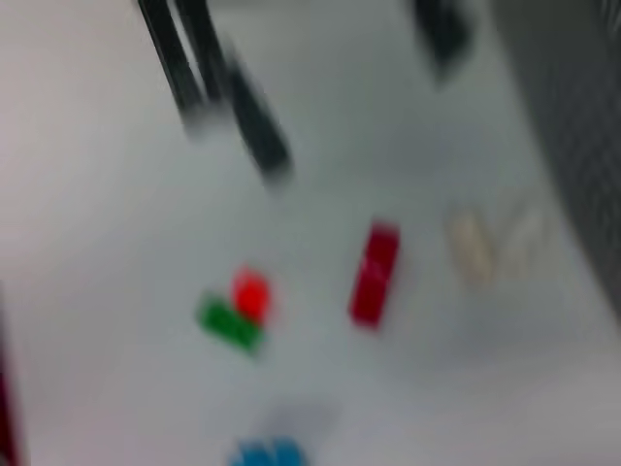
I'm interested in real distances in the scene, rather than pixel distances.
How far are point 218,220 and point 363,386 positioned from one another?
0.108 metres

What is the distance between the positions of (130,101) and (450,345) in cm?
20.5

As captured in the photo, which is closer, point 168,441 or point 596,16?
point 596,16

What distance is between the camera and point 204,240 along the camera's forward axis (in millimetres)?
296

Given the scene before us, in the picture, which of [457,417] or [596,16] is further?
[457,417]

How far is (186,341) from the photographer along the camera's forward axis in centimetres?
28.6

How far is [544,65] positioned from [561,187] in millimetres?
60

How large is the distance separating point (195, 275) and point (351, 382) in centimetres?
9.3

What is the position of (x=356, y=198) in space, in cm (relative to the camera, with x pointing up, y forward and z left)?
(1.9, 29.6, -2.0)

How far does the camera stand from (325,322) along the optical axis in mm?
285

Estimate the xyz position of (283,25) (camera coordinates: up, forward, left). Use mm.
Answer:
(113, 316, 18)

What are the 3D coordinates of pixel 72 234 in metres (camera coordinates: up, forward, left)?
(0.001, 0.299, 0.123)

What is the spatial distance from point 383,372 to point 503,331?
0.060 metres

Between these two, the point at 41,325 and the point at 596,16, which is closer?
the point at 596,16

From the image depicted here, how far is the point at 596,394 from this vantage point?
27.3cm

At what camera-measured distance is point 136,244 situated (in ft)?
0.973

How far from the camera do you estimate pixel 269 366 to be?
0.282 meters

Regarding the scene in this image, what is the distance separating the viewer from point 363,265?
0.897 feet

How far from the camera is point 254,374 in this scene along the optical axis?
0.281 metres

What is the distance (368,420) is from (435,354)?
0.044 meters

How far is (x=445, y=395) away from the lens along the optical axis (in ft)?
0.903
